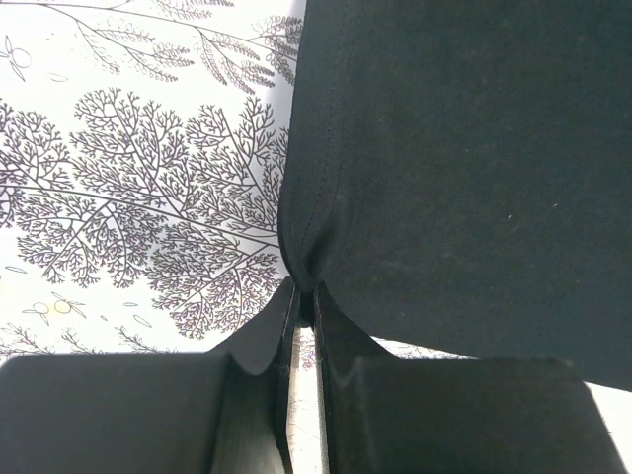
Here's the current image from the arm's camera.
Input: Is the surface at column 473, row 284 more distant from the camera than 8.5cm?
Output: Yep.
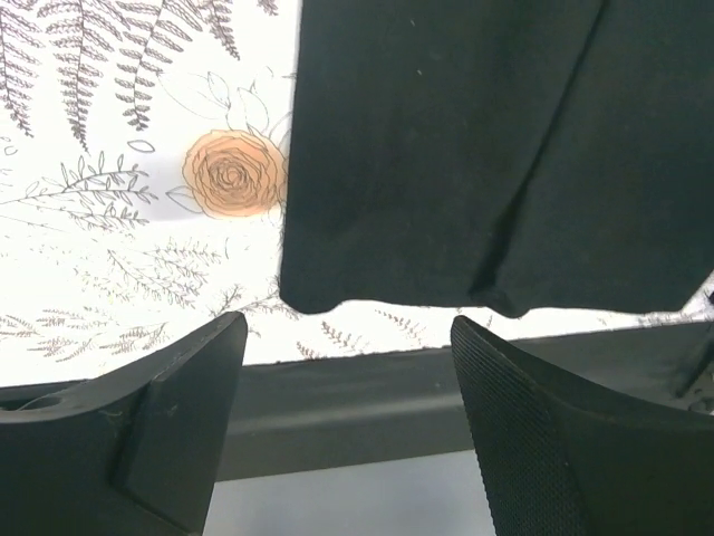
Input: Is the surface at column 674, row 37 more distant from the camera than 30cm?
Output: Nope.
